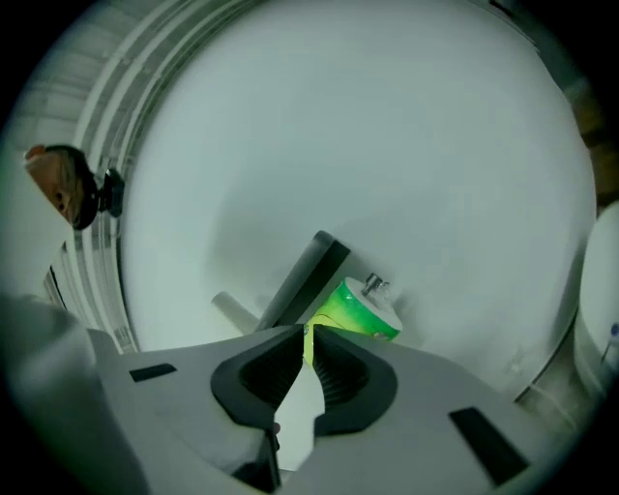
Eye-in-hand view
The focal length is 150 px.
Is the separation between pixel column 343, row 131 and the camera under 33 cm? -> yes
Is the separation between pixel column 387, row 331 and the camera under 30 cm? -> yes
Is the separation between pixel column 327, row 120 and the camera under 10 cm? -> no
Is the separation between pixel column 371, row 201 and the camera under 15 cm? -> no
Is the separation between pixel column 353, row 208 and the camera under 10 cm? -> no
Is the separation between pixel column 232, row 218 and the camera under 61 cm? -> yes
